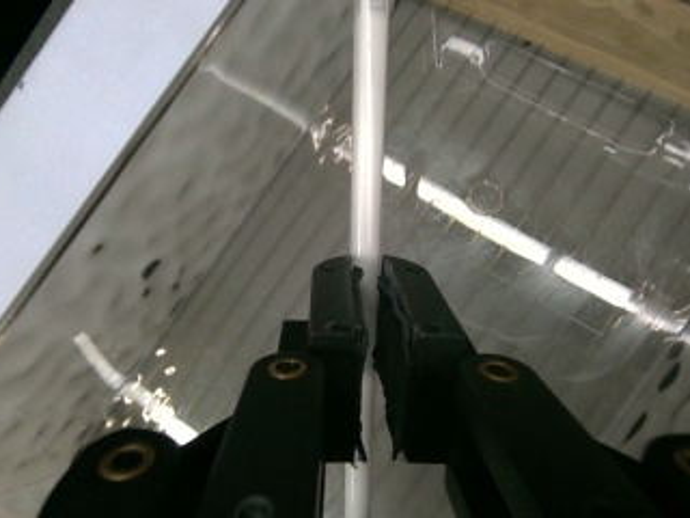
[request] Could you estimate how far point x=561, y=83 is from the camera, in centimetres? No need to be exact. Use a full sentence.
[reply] From the viewpoint of this photo, point x=561, y=83 is 18 cm away.
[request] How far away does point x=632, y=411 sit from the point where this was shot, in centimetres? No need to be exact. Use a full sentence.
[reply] Relative to the camera, point x=632, y=411 sits at a depth of 15 cm.
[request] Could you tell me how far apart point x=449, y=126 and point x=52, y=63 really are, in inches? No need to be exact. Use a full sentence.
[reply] distance from point x=449, y=126 to point x=52, y=63 is roughly 8 in
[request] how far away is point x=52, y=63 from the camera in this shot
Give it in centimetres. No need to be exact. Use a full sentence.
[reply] The z-distance from the camera to point x=52, y=63 is 23 cm.
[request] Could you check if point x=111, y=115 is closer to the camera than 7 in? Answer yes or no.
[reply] no
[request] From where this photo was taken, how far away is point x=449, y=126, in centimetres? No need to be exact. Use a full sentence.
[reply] In this image, the depth of point x=449, y=126 is roughly 18 cm.
